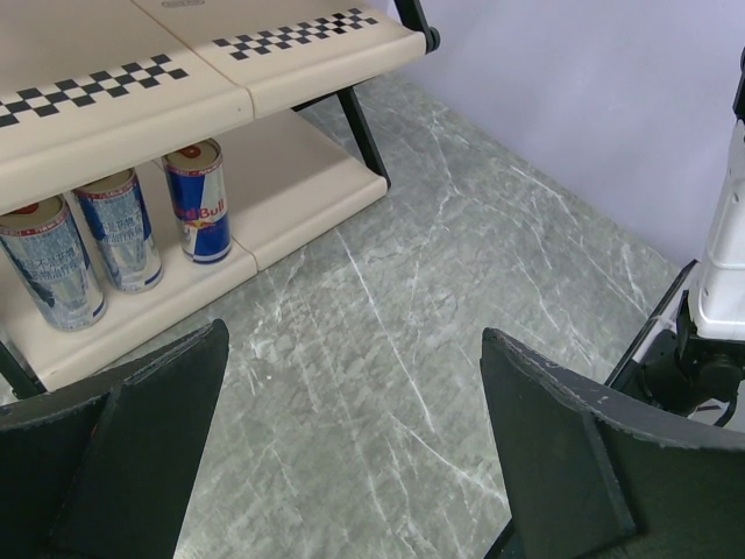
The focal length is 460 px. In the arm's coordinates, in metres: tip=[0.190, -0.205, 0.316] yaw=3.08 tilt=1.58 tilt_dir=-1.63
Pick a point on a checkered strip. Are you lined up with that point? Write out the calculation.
Checkered strip: pixel (324, 28)
Spot straight below the gripper: (289, 533)
Error right in the picture ≈ -0.036 m (measured in the arm's xy plane; from this camera angle, the point appears right of the landing spot)
Error up in the picture ≈ 0.406 m
Picture right, in the arm's axes = (cos(yaw), sin(yaw)) = (cos(3.08), sin(3.08)) = (-0.998, 0.062)
Picture up, in the arm's axes = (-sin(yaw), cos(yaw)) = (-0.062, -0.998)
Move = error right * picture right + error up * picture up = -0.036 * (-0.998, 0.062) + 0.406 * (-0.062, -0.998) = (0.011, -0.407) m
New position = tip + move = (0.190, -0.205) + (0.011, -0.407) = (0.201, -0.612) m
Distance to move = sqrt(0.011^2 + (-0.407)^2) = 0.407 m
Lined up (within 0.02 m)? 0.407 >= 0.02, so no
